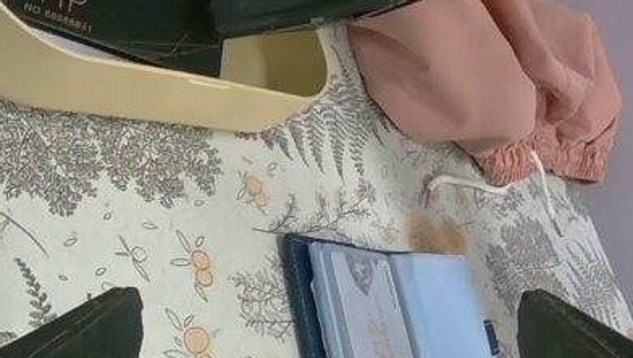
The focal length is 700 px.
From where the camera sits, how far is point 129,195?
0.29 metres

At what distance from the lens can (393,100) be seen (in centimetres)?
48.0

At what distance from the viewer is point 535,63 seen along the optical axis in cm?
52.9

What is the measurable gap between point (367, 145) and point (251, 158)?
0.379ft

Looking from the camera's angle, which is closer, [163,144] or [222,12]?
[222,12]

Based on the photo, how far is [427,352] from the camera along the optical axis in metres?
0.38

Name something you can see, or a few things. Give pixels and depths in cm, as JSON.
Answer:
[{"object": "card holder", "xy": [394, 337], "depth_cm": 36.1}, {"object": "dish", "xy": [57, 79], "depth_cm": 25.2}]

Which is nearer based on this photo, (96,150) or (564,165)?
(96,150)

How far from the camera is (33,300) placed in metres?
0.24

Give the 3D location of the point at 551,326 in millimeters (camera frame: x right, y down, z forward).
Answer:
(43, 27, 125)

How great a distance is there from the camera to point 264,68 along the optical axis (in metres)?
0.39

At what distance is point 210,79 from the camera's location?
291 millimetres

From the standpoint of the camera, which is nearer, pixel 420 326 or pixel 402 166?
pixel 420 326

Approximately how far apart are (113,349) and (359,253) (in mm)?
247

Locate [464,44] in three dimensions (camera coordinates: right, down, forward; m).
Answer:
(0.101, -0.091, 0.475)

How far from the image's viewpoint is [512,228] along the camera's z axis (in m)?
0.57

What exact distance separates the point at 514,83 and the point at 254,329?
30.4 centimetres

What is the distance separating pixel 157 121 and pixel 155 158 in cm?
2.0
